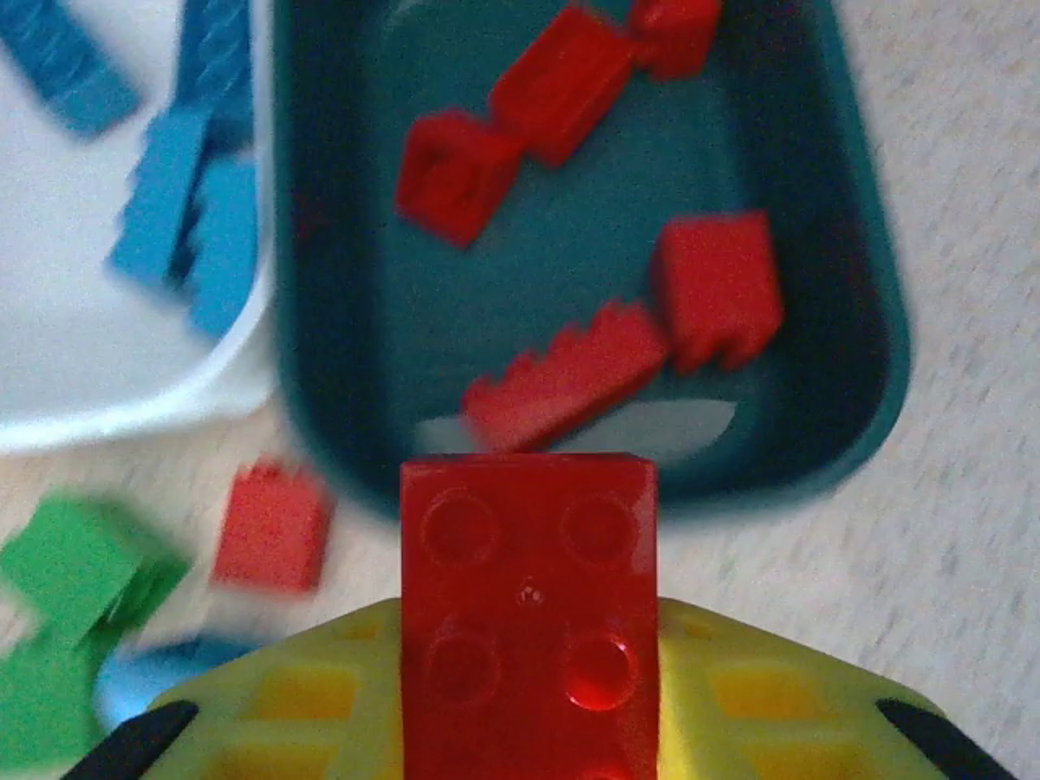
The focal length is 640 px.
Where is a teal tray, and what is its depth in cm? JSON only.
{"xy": [392, 317], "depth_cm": 23.0}
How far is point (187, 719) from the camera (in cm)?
6.0
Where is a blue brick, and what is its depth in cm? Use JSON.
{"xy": [150, 255], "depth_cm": 21.0}
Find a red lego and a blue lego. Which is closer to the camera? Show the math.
Red lego: at (528, 551), depth: about 7.3 cm
Blue lego: at (62, 64), depth: about 23.9 cm
Depths: 7.3 < 23.9
Closer: red lego
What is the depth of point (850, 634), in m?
0.206
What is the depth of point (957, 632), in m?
0.204
